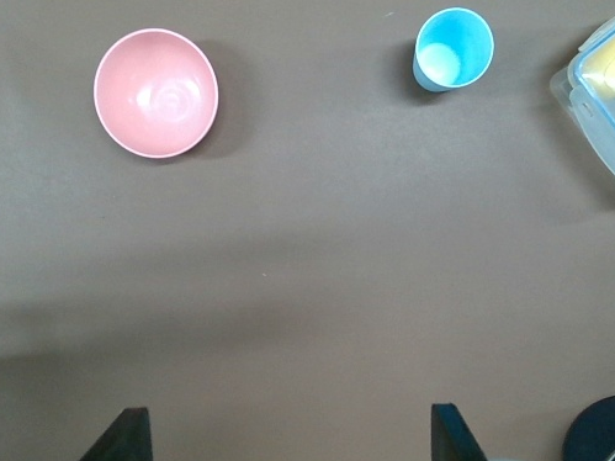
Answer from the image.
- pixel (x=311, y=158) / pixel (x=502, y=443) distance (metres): 0.427
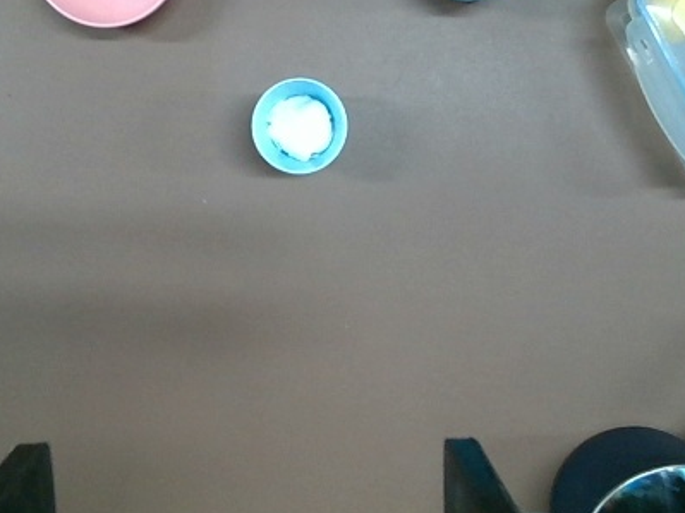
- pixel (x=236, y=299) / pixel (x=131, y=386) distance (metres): 0.136
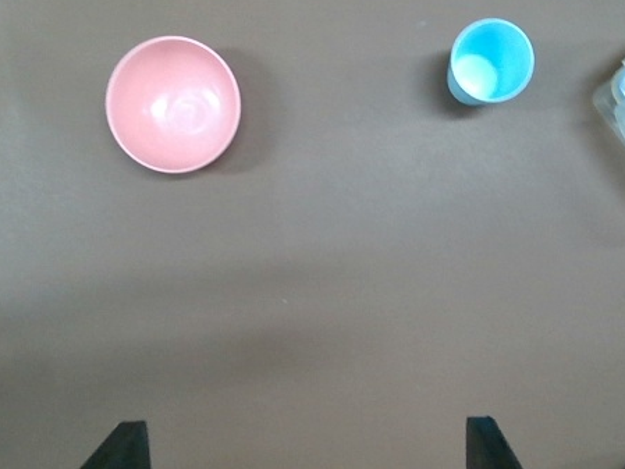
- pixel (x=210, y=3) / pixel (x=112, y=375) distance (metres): 0.426
